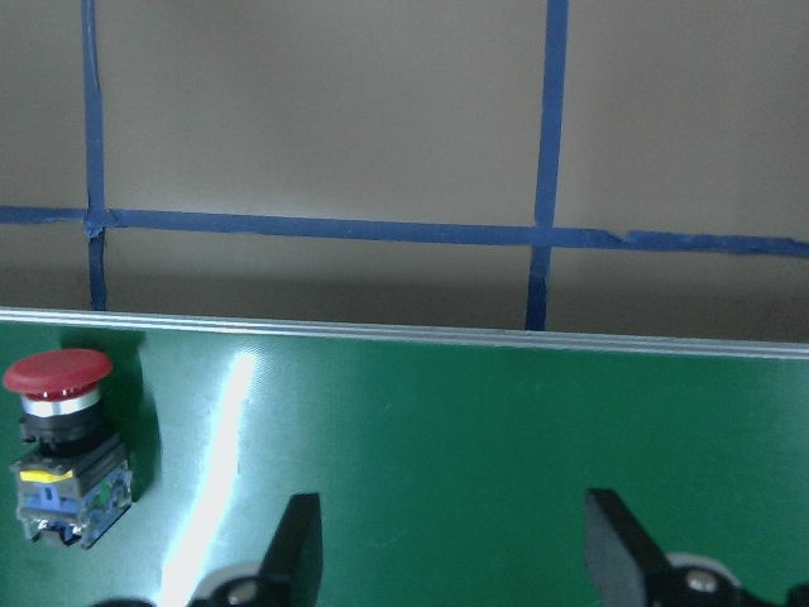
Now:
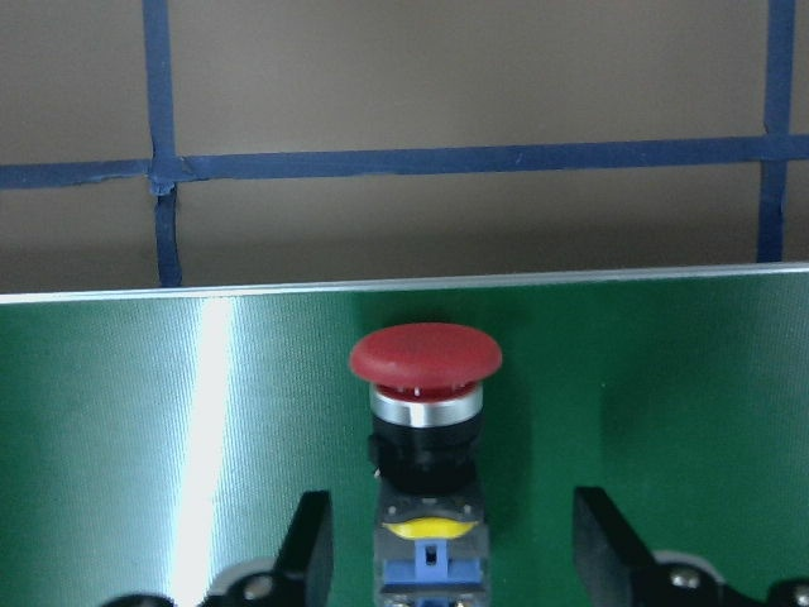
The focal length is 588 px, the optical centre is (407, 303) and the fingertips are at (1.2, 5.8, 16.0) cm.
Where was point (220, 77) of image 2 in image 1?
[138, 154]
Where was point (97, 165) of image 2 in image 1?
[49, 210]
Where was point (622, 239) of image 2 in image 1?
[425, 296]
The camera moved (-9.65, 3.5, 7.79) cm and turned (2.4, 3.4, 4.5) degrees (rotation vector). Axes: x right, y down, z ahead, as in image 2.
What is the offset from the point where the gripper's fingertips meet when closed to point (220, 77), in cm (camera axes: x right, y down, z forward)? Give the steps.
Match in image 1: (138, 154)
Lens distortion: small
With the camera's turn undone = (138, 154) rotated by (-2.4, -3.4, -4.5) degrees = (87, 199)
Disparity in x = 87 - 220 = -133 px
Pixels from centre = 87 - 407 = -320 px
Depth = (focal length × move right - pixels from centre × move ahead) / disparity = (588 × (-9.65) - (-320) × 7.79) / (-133) = (-5674.2 - (-2492.8)) / (-133) = -3181.4 / (-133) = 23.9 cm
Right of the camera = (x - centre x) × depth / focal length = (220 - 407) × 23.9 / 588 = -7.6 cm
Down from the camera = (y - centre y) × depth / focal length = (77 - 303) × 23.9 / 588 = -9.2 cm
Offset = (right, down, depth) - fingertips = (-7.6, -9.2, 23.9) - (1.2, 5.8, 16.0) = (-8.8, -15.0, 7.9) cm
Between the fingers? no
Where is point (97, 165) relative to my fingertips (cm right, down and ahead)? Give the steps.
Match in image 1: (49, 210)
Lens distortion: small
With the camera's turn undone = (49, 210) rotated by (-2.4, -3.4, -4.5) degrees = (-4, 263)
Disparity in x = -4 - 97 = -101 px
Pixels from centre = -4 - 407 = -411 px
Depth = (focal length × move right - pixels from centre × move ahead) / disparity = (588 × (-9.65) - (-411) × 7.79) / (-101) = (-5674.2 - (-3201.69)) / (-101) = -2472.51 / (-101) = 24.5 cm
Right of the camera = (x - centre x) × depth / focal length = (97 - 407) × 24.5 / 588 = -12.9 cm
Down from the camera = (y - centre y) × depth / focal length = (165 - 303) × 24.5 / 588 = -5.8 cm
Offset = (right, down, depth) - fingertips = (-12.9, -5.8, 24.5) - (1.2, 5.8, 16.0) = (-14.1, -11.6, 8.5) cm
Between the fingers? no
